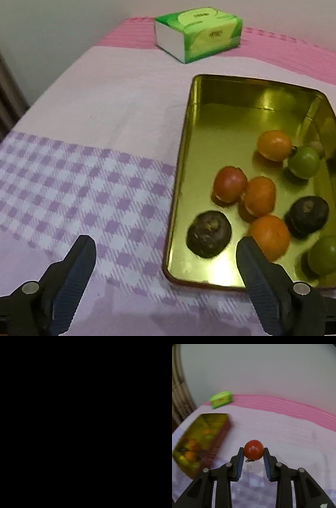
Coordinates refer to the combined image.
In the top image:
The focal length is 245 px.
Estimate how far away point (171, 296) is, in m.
0.189
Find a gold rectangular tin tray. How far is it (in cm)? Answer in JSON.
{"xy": [251, 104], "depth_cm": 29.8}
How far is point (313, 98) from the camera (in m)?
0.260
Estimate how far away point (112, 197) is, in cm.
24.5
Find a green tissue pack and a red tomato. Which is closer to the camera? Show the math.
Green tissue pack: at (198, 33), depth ≈ 34.0 cm
Red tomato: at (229, 184), depth ≈ 21.6 cm
Depths: 21.6 < 34.0
Answer: red tomato
